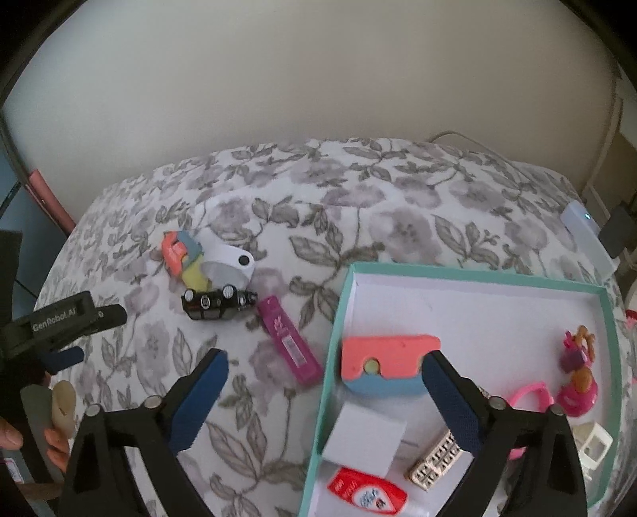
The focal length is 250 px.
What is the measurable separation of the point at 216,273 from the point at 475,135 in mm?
440

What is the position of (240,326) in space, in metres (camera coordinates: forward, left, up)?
(0.208, 0.074, -0.041)

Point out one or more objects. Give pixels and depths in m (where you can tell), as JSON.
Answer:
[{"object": "coral-and-blue block", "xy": [384, 361], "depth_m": 0.152}, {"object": "white cube", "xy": [364, 438], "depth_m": 0.123}, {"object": "pink tube", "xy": [289, 340], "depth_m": 0.183}, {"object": "red bottle", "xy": [366, 493]}, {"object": "teal-rimmed tray", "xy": [331, 350], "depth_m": 0.156}]

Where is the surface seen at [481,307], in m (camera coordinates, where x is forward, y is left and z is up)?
(0.176, -0.134, -0.023)

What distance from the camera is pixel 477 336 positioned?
0.17 metres

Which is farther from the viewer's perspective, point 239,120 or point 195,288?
point 239,120

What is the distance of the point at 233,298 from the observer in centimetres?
18.8

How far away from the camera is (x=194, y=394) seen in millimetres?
73

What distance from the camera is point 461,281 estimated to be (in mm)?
177

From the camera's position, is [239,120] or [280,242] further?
[239,120]

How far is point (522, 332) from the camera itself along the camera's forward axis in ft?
0.51

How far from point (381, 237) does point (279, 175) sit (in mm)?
178

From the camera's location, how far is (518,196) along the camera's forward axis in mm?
237

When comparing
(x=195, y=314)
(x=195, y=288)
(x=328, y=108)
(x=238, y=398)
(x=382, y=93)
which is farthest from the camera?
(x=328, y=108)

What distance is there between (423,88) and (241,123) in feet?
1.08

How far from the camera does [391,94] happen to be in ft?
0.96

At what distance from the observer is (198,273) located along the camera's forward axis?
0.766 ft

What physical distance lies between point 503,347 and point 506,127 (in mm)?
370
